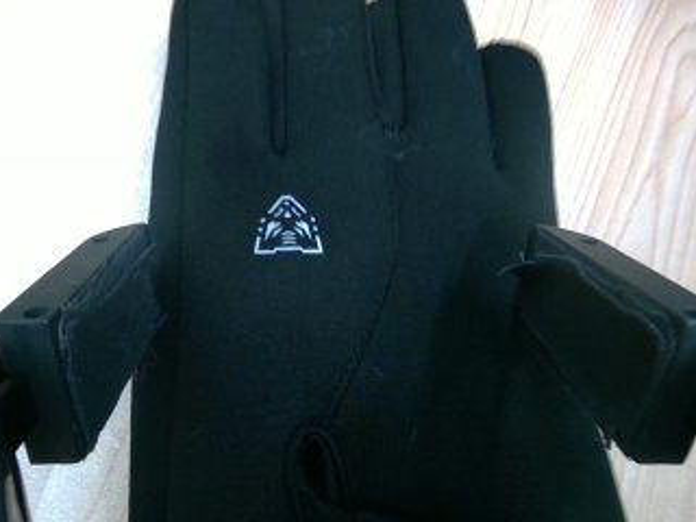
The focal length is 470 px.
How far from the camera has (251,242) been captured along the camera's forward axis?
4.44 inches

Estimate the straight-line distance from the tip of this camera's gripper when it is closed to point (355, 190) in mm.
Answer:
23

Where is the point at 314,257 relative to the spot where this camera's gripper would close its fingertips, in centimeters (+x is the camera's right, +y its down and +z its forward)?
(-0.8, -0.3, 0.2)

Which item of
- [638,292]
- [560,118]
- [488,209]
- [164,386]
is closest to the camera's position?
[638,292]

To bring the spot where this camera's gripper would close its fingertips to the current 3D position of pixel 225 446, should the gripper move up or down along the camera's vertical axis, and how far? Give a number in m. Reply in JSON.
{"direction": "down", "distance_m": 0.037}

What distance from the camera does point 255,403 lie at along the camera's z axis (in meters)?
0.100

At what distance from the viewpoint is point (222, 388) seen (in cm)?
10.0

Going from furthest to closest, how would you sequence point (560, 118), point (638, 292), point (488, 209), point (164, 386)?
point (560, 118) → point (488, 209) → point (164, 386) → point (638, 292)

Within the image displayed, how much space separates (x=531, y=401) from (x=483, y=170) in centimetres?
6.0

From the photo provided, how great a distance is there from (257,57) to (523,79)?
0.278ft

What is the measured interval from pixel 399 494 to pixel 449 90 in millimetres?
109

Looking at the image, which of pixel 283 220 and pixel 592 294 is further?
pixel 283 220

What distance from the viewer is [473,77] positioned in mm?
146

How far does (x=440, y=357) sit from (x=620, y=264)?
0.140 feet

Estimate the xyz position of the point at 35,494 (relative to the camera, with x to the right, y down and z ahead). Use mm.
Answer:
(-72, 54, 102)

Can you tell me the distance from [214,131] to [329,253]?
4.5 cm

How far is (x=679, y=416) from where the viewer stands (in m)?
0.076

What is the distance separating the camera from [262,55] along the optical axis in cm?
13.4

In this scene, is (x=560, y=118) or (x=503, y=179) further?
(x=560, y=118)

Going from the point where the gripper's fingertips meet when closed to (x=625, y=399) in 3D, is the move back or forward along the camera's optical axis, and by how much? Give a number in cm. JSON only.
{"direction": "back", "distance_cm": 3.2}

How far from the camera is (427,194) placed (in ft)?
0.413

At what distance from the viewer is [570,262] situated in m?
0.092

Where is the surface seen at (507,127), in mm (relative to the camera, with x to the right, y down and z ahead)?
(47, -40, 145)

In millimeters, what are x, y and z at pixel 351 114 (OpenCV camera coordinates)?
(1, -41, 133)

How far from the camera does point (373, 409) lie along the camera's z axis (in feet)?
0.344

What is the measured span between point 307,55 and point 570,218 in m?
0.094

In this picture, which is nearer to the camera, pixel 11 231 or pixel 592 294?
pixel 592 294
